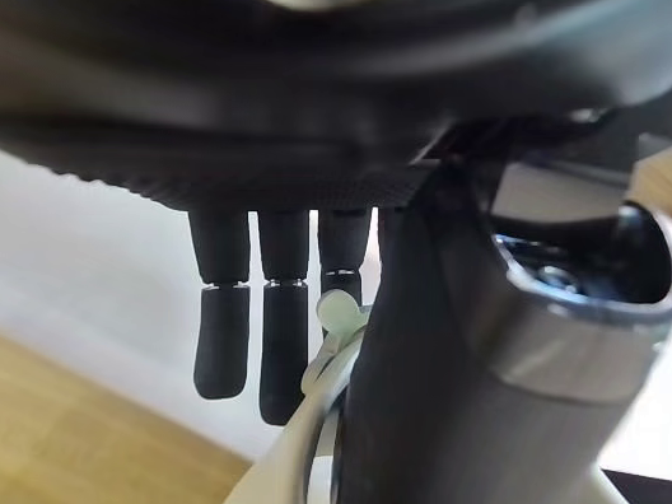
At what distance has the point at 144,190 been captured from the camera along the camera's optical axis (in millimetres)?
73

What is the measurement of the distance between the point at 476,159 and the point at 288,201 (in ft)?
0.132

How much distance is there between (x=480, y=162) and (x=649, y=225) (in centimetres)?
2.7

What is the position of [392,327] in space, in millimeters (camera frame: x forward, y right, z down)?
(62, 9, 12)

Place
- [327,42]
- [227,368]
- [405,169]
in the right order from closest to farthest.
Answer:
[327,42] → [405,169] → [227,368]

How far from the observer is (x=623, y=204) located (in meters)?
0.059

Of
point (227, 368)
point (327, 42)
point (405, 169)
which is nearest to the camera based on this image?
point (327, 42)

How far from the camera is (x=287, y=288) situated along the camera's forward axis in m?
0.148

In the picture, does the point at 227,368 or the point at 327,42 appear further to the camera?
the point at 227,368

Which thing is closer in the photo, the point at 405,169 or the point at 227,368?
the point at 405,169

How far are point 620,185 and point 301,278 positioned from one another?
4.37 inches

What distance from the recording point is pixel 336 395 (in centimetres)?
8.9

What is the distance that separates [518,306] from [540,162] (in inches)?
0.84

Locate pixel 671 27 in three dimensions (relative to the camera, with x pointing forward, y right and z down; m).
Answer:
(0.046, 0.040, -0.027)

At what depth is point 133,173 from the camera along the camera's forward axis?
2.43 inches

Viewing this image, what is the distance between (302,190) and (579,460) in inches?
2.37

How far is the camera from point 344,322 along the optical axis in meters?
0.130

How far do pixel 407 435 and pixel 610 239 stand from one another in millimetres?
43

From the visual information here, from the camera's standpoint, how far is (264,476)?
0.068 metres

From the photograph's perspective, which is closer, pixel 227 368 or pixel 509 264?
pixel 509 264

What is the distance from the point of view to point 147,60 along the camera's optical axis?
0.147 feet

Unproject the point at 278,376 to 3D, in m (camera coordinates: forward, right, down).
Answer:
(0.142, -0.021, 0.045)

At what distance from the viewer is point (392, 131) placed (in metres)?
0.054
